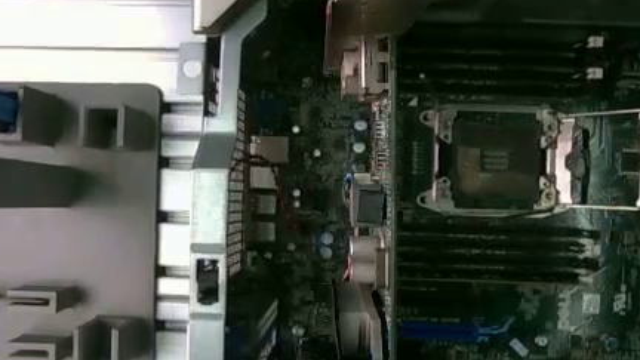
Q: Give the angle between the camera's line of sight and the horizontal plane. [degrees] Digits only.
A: 85
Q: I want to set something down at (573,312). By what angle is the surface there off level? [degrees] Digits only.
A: 1
